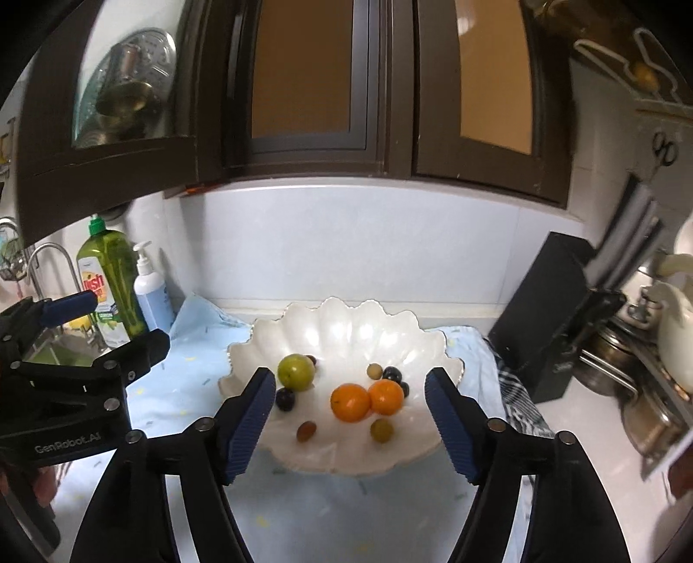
Tell me: the white scalloped bowl @ (347, 329) or the green apple-like fruit @ (296, 371), which is nearer the camera?
The closer one is the green apple-like fruit.
Could you estimate how far the dark grape @ (285, 399) is from the camera?
Close to 294 mm.
How much distance separates the camera from the black knife block @ (550, 316)?
268 mm, roughly.
